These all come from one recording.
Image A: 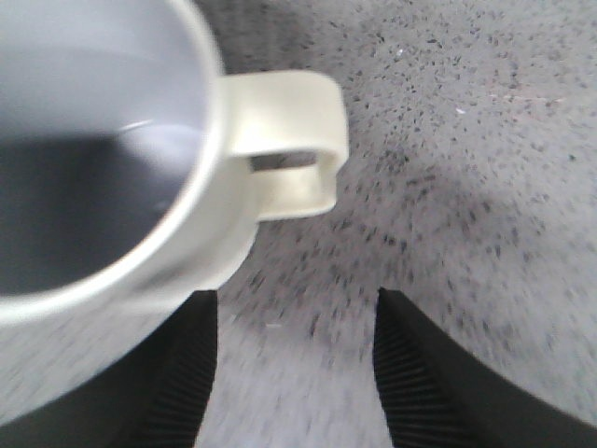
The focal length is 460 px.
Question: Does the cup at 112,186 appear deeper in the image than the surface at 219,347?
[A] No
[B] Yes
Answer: [B] Yes

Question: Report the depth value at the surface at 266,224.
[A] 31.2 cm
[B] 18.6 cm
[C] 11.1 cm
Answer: [B] 18.6 cm

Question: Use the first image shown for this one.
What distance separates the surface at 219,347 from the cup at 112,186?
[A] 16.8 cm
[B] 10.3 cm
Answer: [B] 10.3 cm

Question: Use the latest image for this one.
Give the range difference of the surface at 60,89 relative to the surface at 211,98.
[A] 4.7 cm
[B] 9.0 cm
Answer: [A] 4.7 cm

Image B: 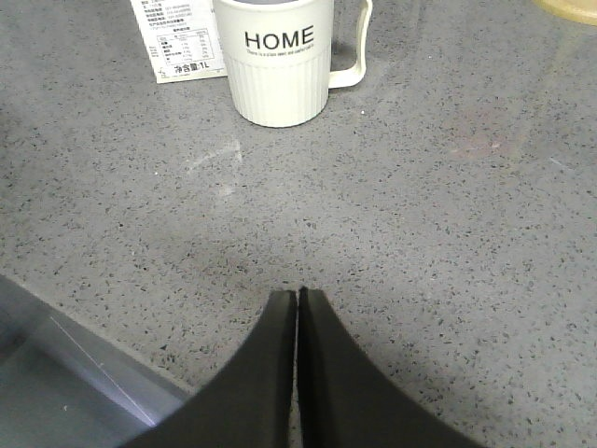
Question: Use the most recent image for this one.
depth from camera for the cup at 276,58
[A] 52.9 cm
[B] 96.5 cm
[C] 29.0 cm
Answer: [C] 29.0 cm

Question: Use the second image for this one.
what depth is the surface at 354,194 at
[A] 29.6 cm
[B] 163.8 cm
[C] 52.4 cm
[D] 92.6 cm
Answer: [A] 29.6 cm

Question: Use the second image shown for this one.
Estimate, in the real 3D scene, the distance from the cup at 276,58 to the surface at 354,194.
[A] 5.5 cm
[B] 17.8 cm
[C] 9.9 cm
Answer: [C] 9.9 cm

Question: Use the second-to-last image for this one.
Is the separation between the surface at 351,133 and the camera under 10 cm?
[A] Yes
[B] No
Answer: [B] No

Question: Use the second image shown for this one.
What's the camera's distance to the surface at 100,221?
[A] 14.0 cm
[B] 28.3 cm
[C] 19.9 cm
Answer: [B] 28.3 cm

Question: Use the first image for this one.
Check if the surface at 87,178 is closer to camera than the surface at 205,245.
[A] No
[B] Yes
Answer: [A] No

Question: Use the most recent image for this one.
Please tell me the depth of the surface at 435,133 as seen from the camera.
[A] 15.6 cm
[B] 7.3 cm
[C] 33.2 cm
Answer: [C] 33.2 cm

